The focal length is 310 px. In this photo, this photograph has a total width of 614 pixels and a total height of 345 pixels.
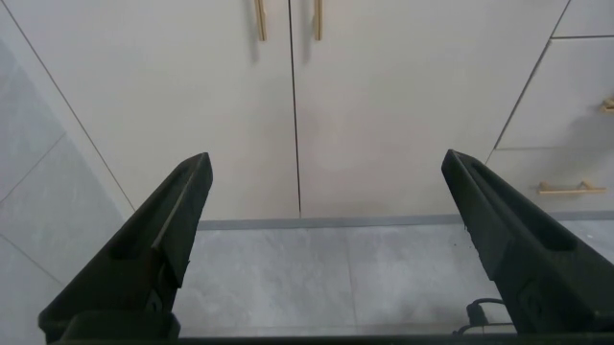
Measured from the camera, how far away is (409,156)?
627 mm

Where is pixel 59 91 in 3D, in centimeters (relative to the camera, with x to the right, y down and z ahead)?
(-40.2, -13.5, 50.3)

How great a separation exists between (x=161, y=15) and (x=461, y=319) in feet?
2.69

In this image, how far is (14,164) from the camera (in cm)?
46.3

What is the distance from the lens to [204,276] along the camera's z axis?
0.77 m

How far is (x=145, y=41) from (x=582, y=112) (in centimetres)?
75.9

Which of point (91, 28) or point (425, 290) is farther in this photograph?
point (425, 290)

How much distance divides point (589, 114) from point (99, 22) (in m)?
0.83

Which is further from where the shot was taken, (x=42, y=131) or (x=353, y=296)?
(x=353, y=296)

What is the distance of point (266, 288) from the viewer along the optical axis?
748 millimetres

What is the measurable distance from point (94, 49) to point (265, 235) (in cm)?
56.3

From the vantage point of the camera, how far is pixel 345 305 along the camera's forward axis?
28.35 inches

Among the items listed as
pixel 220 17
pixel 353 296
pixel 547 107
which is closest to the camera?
pixel 220 17

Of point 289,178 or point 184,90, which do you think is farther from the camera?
point 289,178

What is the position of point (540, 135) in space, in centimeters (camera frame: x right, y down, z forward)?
(45.8, -7.6, 60.3)

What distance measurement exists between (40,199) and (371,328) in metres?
0.68

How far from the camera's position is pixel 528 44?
1.559 feet

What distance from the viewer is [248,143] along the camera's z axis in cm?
58.7

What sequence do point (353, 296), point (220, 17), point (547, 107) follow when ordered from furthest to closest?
point (353, 296) → point (547, 107) → point (220, 17)

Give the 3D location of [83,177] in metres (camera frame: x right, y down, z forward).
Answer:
(-0.428, 0.007, 0.596)

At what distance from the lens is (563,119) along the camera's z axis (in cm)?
57.8

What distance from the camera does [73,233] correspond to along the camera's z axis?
57.1 centimetres

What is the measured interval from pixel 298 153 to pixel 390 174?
20.5cm
